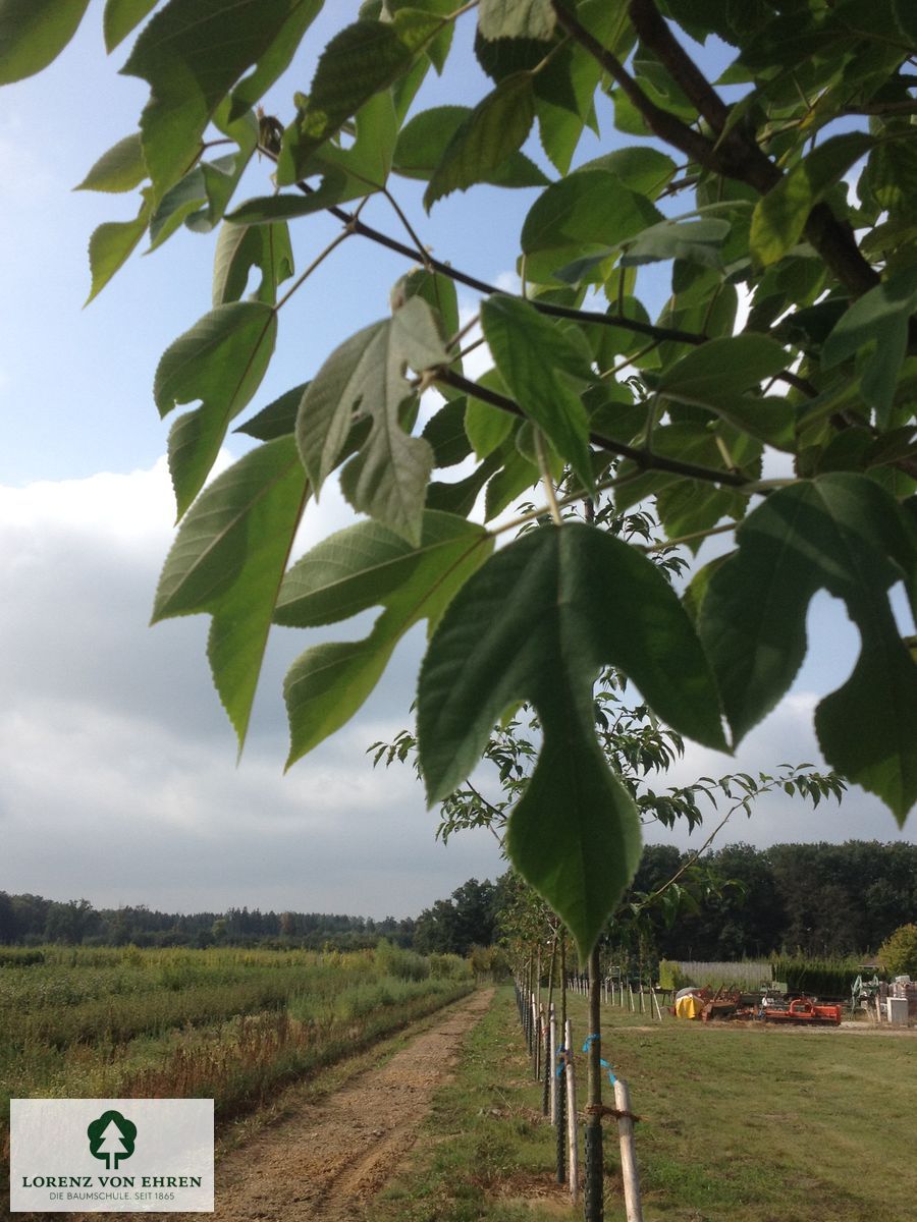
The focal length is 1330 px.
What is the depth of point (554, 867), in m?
0.542
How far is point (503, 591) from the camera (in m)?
0.551
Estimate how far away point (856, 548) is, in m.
0.548
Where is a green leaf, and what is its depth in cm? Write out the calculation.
Position in the image: (556, 671)
Edge pixels: (560, 528), (582, 953)
Size in the image = sqrt((582 - 560)^2 + (953 - 528)^2) = 426 px
Real size ≈ 17.6 cm
Depth = focal length * real size / size in the image = 1330 * 17.6 / 426 = 54.9 cm
